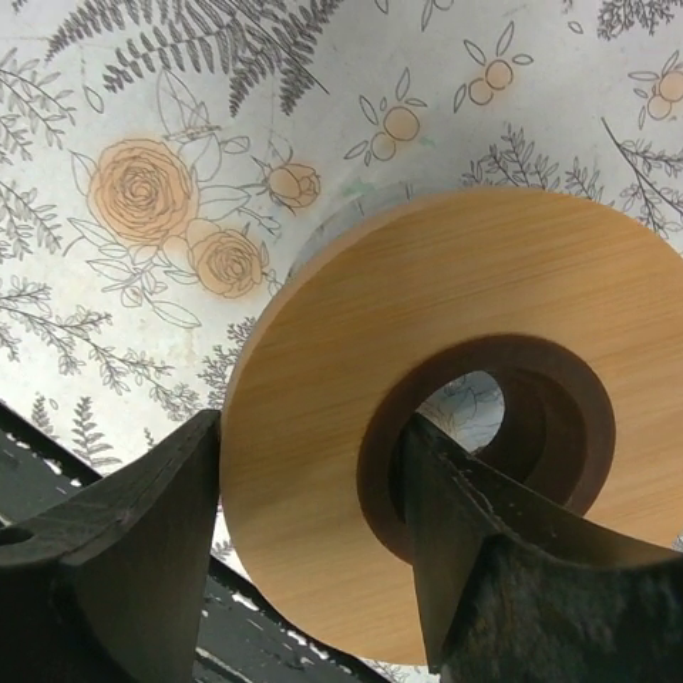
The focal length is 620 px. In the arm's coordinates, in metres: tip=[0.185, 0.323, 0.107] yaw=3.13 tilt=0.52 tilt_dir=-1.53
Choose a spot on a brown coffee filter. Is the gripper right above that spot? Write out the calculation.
Brown coffee filter: pixel (514, 283)
Spot straight below the gripper: (309, 424)
Offset right in the image ≈ 0.043 m
Offset up in the image ≈ 0.038 m
Image right, in the arm's axes = (cos(yaw), sin(yaw)) = (cos(3.13), sin(3.13)) = (-1.000, 0.012)
Image up, in the arm's axes = (-sin(yaw), cos(yaw)) = (-0.012, -1.000)
Move = offset right * image right + offset up * image up = 0.043 * (-1.000, 0.012) + 0.038 * (-0.012, -1.000) = (-0.043, -0.037) m
Target = tip + move = (0.185, 0.323) + (-0.043, -0.037) = (0.142, 0.286) m
Distance to move = sqrt((-0.043)^2 + (-0.037)^2) = 0.057 m
Lined up (within 0.02 m)? 0.057 >= 0.02, so no
